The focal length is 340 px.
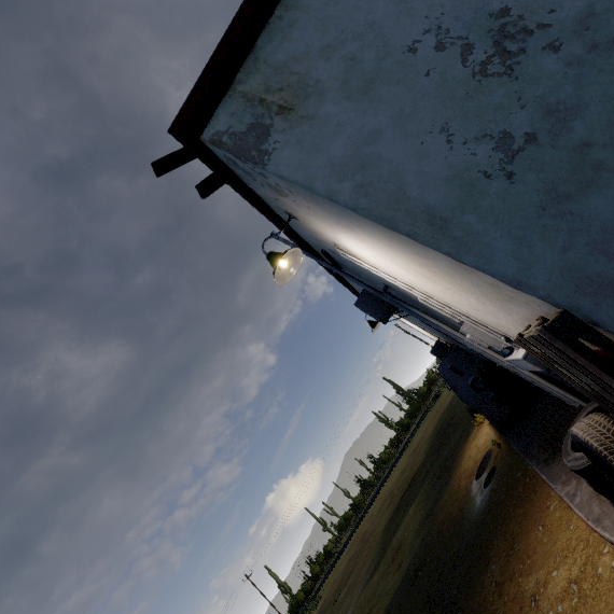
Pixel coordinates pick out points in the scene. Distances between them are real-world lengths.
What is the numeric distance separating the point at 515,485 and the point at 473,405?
2.00 meters

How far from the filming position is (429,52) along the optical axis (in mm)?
2242

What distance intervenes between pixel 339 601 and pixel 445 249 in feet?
71.6

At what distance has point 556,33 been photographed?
6.51 ft

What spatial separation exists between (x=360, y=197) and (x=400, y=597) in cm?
916

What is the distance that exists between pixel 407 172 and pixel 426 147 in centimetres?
19

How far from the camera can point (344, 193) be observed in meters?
2.29

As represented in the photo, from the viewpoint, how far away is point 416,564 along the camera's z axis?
25.8ft

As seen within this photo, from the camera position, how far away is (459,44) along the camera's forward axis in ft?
7.15

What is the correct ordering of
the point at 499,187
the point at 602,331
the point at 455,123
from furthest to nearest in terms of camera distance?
the point at 455,123 > the point at 499,187 > the point at 602,331

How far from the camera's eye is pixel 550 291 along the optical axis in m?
1.80

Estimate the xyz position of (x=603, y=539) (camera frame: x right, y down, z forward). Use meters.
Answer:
(2.21, 1.72, 2.59)

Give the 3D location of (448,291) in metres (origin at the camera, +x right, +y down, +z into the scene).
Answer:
(1.19, -0.14, 2.88)

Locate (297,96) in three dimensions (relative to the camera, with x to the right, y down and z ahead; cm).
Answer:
(-7, -158, 255)

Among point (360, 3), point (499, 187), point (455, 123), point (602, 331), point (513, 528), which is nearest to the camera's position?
point (602, 331)

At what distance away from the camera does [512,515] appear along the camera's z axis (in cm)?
434

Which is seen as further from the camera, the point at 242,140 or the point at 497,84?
the point at 242,140

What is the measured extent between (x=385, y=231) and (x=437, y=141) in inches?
24.6

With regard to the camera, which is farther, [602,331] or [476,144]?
[476,144]

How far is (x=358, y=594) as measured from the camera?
1355 cm

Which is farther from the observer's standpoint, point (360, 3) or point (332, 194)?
point (360, 3)

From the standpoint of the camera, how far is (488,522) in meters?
4.88

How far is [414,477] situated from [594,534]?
16.3 m
